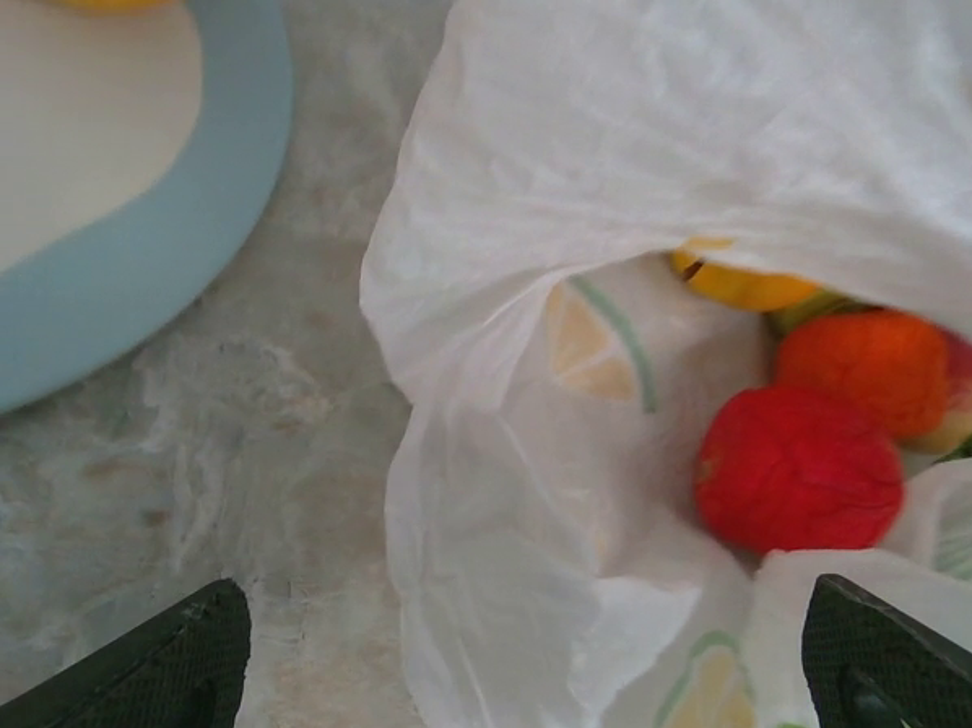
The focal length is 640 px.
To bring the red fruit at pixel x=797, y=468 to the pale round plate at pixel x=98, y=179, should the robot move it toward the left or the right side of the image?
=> left
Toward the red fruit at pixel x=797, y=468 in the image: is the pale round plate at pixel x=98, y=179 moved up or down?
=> down
